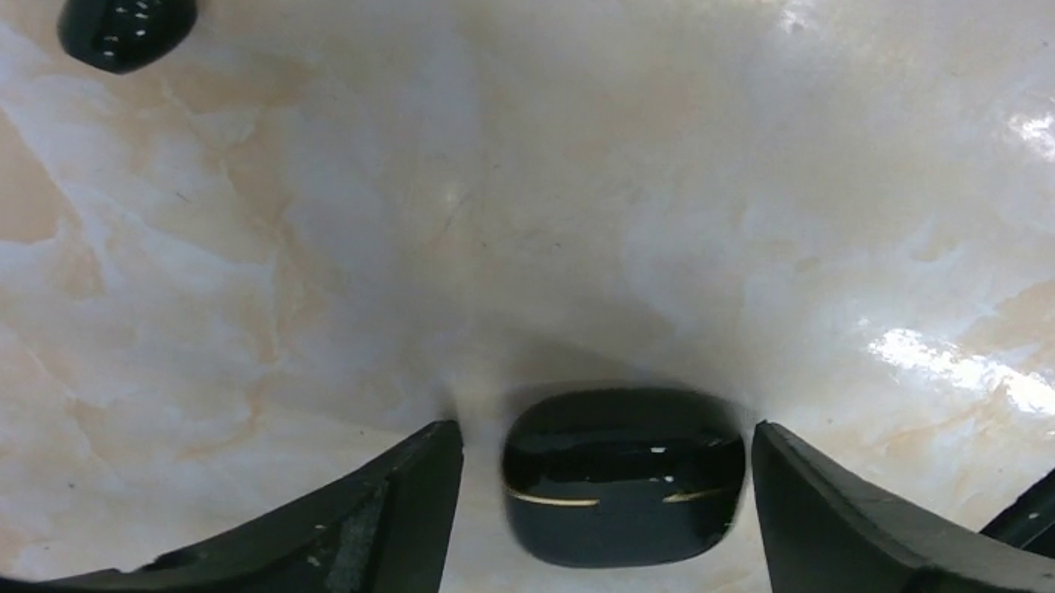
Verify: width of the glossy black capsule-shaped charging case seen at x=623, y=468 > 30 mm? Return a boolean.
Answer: true
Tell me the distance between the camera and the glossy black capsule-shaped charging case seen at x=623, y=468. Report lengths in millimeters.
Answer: 133 mm
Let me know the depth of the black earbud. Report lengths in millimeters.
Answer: 87 mm
